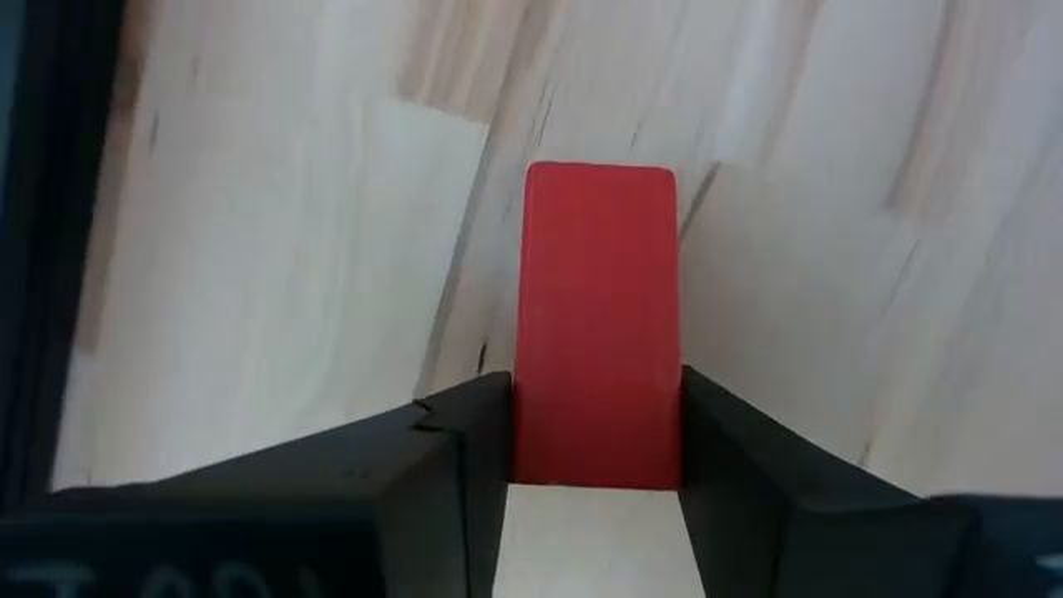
<question>Give the true size of the red block along its longest axis. (Unit: meters) Leave out the unit.</question>
<answer>0.057</answer>
<question>At what distance from the camera does the red block appear? (Unit: meters) Leave out the unit.</question>
<answer>0.100</answer>
<question>Ignore everything else; how wide is the red block? (Unit: meters) Leave out the unit.</question>
<answer>0.028</answer>
